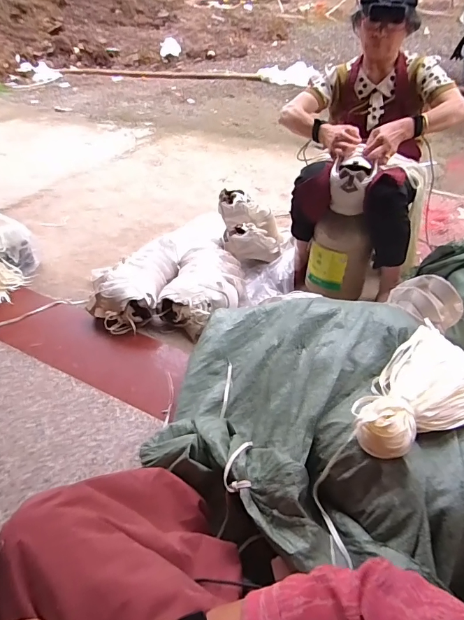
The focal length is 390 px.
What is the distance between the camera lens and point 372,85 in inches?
50.46

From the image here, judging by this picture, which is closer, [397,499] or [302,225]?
[397,499]

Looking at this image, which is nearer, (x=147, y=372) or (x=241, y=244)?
(x=147, y=372)

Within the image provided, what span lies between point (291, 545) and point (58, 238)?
1554 mm

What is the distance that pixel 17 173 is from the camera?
7.221ft

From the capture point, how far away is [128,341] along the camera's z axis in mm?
1178

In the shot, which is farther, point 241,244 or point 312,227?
point 241,244

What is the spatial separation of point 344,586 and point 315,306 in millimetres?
637

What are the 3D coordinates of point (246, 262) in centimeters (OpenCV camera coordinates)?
(5.5, -18.3, 148.2)

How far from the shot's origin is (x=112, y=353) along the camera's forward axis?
114.5cm

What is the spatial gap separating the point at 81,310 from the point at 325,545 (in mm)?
951

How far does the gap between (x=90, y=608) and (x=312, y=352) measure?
1.904 ft

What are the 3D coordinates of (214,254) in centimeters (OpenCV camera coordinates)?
(-6.3, -19.6, 136.6)

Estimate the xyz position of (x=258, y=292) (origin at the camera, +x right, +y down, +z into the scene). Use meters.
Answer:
(0.093, -0.061, 1.372)

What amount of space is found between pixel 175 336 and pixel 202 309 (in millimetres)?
120

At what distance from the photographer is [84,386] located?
3.484 ft

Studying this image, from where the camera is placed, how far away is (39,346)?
115.9 centimetres

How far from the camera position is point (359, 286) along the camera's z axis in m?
1.31

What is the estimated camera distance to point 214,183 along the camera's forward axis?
2.10m

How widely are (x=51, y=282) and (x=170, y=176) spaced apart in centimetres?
106.6

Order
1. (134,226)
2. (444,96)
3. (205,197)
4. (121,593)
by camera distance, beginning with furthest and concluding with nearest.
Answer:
1. (205,197)
2. (134,226)
3. (444,96)
4. (121,593)

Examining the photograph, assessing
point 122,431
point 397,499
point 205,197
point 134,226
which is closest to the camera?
point 397,499

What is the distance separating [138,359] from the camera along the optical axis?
44.53 inches
